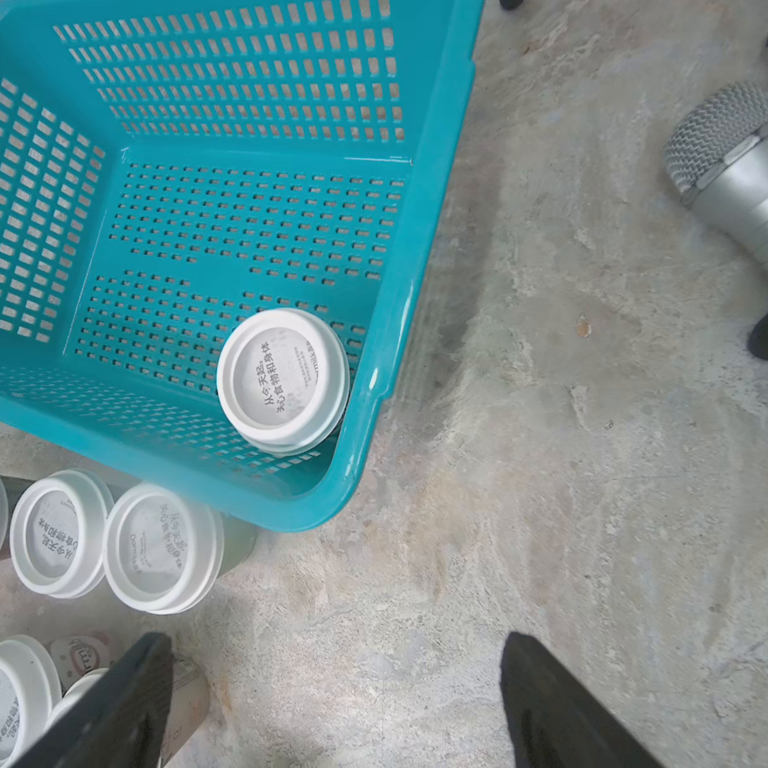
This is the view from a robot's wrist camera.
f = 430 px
From the camera's perspective, if the gripper moves sideways to knock the silver microphone aside, is the gripper side closest to the silver microphone its right or left?
A: left
B: right
B: right
In the camera image, if the gripper moves a little to the right, is it moving away from or toward the silver microphone?
A: away from
B: toward
B: toward
To grab the teal basket located at (194, 161), should the gripper move toward the right or left side of the image?
A: right
B: left
B: left
For a person standing where the camera is and facing the same way, which hand, left or right, is farther from the teal basket located at (194, 161)?
A: right
B: left
A: right
